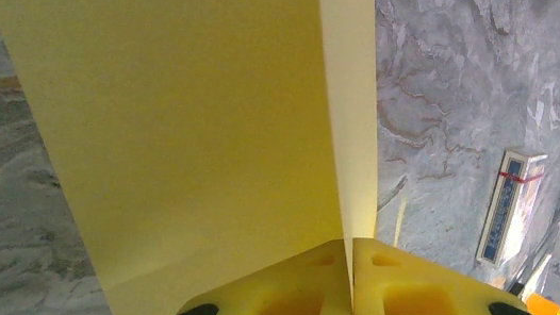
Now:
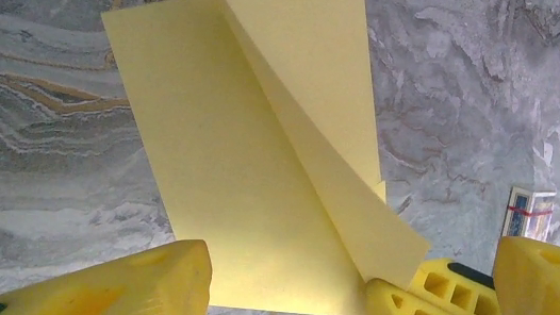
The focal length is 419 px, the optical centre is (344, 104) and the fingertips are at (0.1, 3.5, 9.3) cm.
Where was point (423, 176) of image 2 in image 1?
[420, 151]
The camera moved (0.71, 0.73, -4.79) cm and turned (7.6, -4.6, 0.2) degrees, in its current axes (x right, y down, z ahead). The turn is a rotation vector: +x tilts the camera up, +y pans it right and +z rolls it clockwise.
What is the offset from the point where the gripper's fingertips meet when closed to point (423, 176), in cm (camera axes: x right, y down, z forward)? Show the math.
Match in image 1: (420, 151)
Lens distortion: small
Without the rotation = (420, 151) rotated by (-7.6, 4.6, -0.2) degrees = (458, 210)
Shift in x = 458 - 423 = 35 px
Pixels from centre = 458 - 344 = 114 px
Depth = (focal length * move right - pixels from centre * move ahead) / shift = (419 * 0.71 - 114 * (-4.79)) / 35 = (297.49 - (-546.06)) / 35 = 843.55 / 35 = 24.1 cm
Right of the camera = (x - centre x) * depth / focal length = (423 - 344) * 24.1 / 419 = 4.5 cm
Down from the camera = (y - centre y) * depth / focal length = (176 - 104) * 24.1 / 419 = 4.1 cm
Offset = (right, down, depth) - fingertips = (4.5, 4.1, 24.1) - (0.1, 3.5, 9.3) = (4.4, 0.6, 14.8) cm
Would the fingertips close on that exact spot? no
